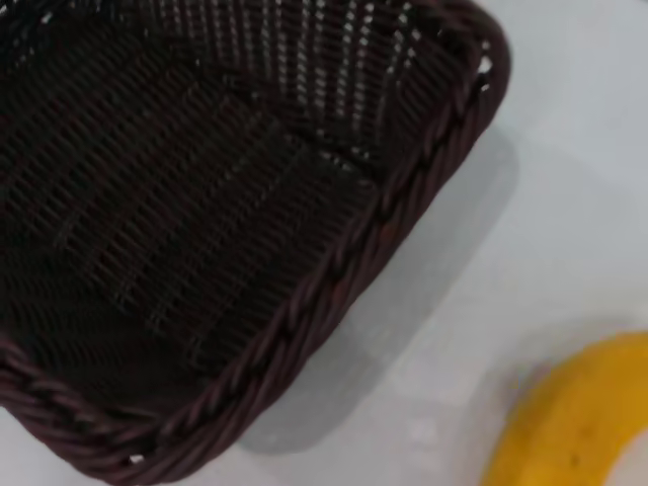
- How far is the banana at (577, 426) from where the picture was taken, in inches? No need to be exact.
- 9 inches
- What distance separates point (287, 402) from the camera, in inches? No need to be exact.
- 10 inches
- For this image, determine the depth of point (237, 261). Measure in inches. No need to be exact.
- 11 inches
- i need the depth for point (47, 325)
Measure in inches. No need to be exact.
- 9 inches
- Checking: how far is point (47, 325) from the banana at (577, 426), in inches? No need to be exact.
- 8 inches
- Of point (167, 405) and point (441, 54), which lies nearer to the camera?
- point (167, 405)
- Does point (457, 51) fall at a range of less than 6 inches from the camera? (Y/N)
- N
- How far would I have to move to get from point (287, 402) to point (167, 405) in a straight line, in inches? No need to be exact.
- 3 inches
